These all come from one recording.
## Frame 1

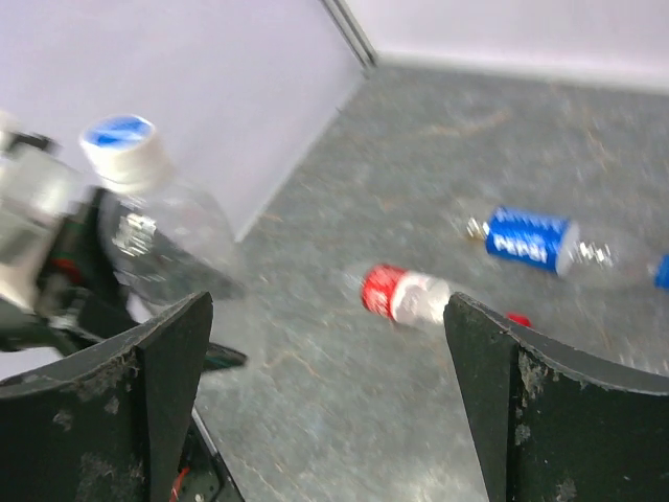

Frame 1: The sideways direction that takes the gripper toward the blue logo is left.
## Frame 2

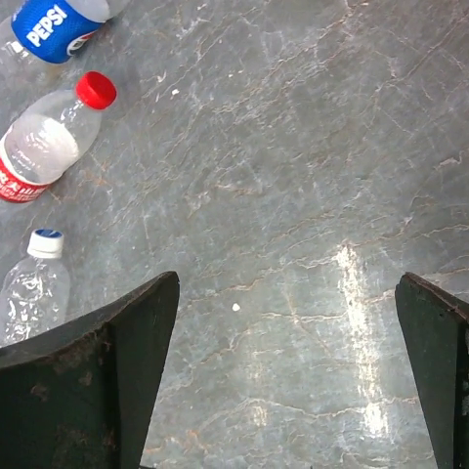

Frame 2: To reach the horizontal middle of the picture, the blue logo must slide right.
